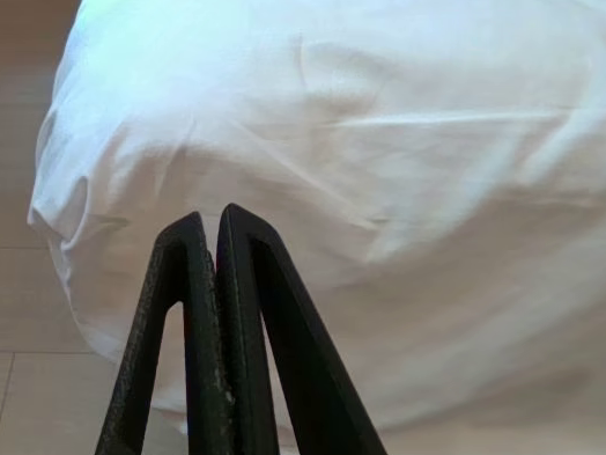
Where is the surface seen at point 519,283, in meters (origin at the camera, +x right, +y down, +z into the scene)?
(0.113, 0.031, 0.437)

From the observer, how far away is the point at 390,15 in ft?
1.420

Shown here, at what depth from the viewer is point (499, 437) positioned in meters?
0.508

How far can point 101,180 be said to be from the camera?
1.249 feet

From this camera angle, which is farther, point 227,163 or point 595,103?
point 595,103

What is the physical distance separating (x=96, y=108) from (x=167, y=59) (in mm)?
46

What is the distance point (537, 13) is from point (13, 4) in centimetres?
149.0

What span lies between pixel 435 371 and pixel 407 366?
0.054 ft

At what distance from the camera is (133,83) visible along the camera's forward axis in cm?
39.4

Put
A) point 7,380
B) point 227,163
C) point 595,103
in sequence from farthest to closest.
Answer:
point 7,380, point 595,103, point 227,163

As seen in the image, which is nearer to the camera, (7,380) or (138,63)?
(138,63)

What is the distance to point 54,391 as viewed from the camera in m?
0.889

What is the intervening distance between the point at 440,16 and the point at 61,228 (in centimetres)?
23.3

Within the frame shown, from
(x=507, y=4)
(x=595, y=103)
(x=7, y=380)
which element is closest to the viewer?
(x=595, y=103)

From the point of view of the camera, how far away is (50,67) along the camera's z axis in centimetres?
145.2

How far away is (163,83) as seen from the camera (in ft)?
1.286

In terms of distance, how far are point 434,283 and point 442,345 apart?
46mm

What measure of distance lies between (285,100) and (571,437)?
0.966 feet

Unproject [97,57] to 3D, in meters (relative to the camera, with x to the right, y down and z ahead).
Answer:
(-0.115, -0.096, 0.417)

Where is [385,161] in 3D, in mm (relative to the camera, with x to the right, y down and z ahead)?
(40, -33, 406)

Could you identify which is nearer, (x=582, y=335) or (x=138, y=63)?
(x=138, y=63)

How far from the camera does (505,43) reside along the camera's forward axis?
42.5 cm

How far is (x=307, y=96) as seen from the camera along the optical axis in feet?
1.312
